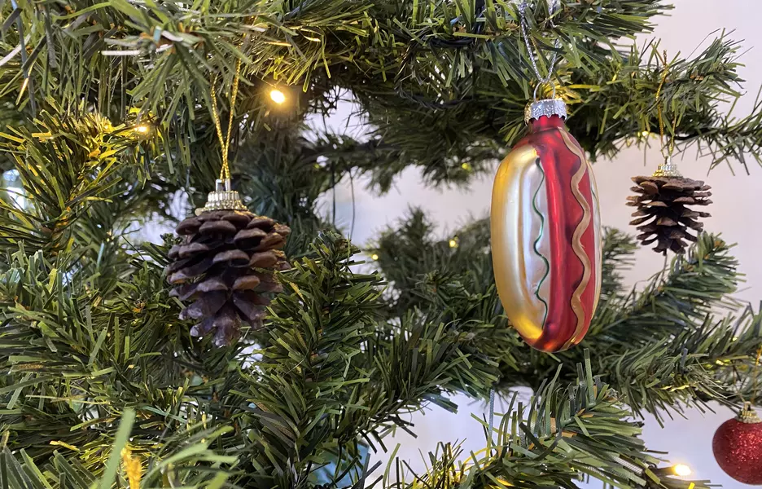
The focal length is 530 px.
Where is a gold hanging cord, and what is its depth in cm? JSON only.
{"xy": [665, 147], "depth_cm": 32.1}
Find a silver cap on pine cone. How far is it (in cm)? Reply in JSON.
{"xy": [222, 198], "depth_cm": 20.8}
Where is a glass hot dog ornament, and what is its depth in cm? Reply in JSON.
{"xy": [546, 233], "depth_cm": 21.5}
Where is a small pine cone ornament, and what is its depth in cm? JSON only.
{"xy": [225, 266], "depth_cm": 19.7}
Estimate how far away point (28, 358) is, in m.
0.176
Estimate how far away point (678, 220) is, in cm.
29.6
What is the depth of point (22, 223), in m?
0.215
